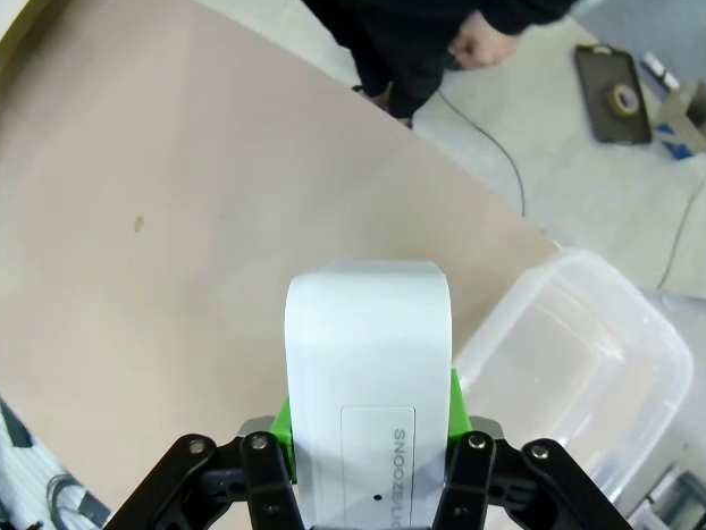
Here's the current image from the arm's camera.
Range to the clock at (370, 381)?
about 10.4 cm
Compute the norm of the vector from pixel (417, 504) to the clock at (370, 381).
about 4.2 cm
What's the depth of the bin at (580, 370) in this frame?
about 38.7 cm
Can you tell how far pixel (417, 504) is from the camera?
about 10.5 cm
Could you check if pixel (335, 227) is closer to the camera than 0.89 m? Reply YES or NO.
YES
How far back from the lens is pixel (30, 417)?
about 41.6 cm
